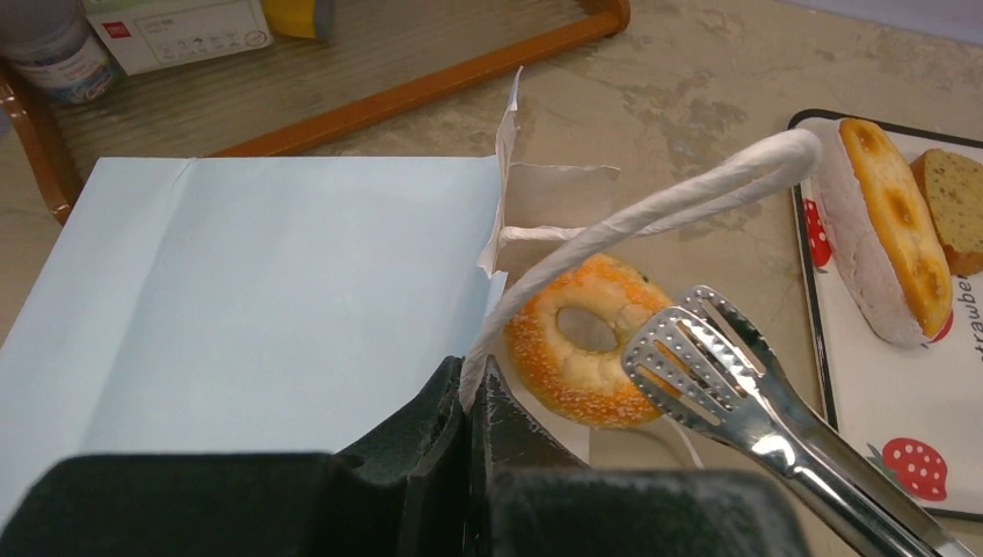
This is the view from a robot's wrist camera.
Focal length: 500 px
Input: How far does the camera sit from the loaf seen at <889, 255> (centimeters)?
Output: 38.7 cm
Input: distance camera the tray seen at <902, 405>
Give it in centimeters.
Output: 38.0 cm
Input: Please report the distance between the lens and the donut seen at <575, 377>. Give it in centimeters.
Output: 24.6 cm
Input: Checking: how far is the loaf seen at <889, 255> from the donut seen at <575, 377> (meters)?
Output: 0.311 m
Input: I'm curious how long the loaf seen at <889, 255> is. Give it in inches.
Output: 7.8 in
